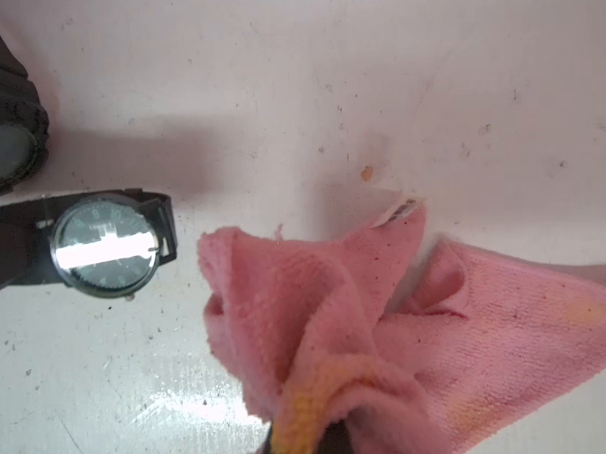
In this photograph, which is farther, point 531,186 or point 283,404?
point 531,186

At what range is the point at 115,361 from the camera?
210 mm

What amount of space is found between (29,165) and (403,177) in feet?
0.649

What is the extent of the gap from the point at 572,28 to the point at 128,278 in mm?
236

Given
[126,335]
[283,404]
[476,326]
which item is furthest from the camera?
[126,335]

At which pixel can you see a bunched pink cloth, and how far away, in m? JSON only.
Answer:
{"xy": [514, 336], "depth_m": 0.182}

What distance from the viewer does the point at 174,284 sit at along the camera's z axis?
20.4cm

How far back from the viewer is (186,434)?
209 millimetres

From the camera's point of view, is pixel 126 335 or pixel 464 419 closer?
pixel 464 419

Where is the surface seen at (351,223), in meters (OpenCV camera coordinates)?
(0.025, -0.002, 0.193)

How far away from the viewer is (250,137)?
19.5cm

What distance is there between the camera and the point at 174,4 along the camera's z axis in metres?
0.195

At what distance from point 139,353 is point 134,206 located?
0.324 ft

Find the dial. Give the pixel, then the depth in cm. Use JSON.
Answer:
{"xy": [105, 245], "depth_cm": 14.8}

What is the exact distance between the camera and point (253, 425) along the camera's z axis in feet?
0.672

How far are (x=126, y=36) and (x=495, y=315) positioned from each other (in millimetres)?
237

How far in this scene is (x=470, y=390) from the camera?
0.185m

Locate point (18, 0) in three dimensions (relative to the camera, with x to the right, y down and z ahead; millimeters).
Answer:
(-159, -119, 204)

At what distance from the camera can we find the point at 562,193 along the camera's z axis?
18.2 cm
